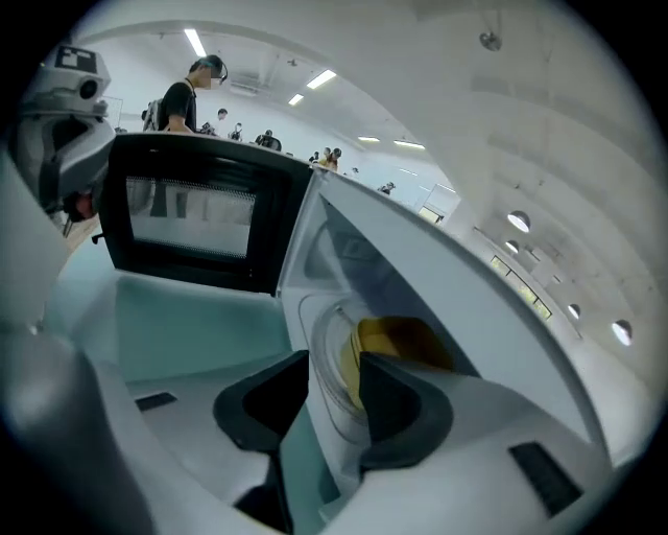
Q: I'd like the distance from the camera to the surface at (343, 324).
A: It's roughly 26.7 cm from the lens.
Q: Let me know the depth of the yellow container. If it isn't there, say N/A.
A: Close to 23.2 cm.
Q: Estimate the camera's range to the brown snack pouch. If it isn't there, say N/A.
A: N/A
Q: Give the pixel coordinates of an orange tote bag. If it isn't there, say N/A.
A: N/A
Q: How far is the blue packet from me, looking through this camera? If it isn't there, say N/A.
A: N/A
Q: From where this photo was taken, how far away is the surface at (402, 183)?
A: 446.7 cm or so.
